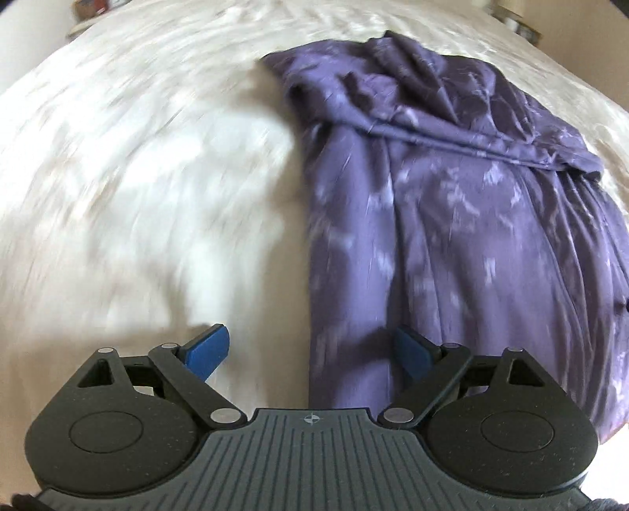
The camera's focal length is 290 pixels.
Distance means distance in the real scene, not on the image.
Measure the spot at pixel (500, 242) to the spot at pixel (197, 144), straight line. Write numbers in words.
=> Nine inches.
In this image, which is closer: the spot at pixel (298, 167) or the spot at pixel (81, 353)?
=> The spot at pixel (81, 353).
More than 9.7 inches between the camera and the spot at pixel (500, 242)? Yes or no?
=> No.
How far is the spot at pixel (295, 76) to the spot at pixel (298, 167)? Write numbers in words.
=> Four inches.
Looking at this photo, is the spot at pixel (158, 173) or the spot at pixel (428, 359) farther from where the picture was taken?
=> The spot at pixel (158, 173).
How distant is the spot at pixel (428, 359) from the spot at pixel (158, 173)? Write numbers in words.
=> Eight inches.
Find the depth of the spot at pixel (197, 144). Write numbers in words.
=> Eight inches.
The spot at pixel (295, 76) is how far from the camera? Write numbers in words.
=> Nine inches.
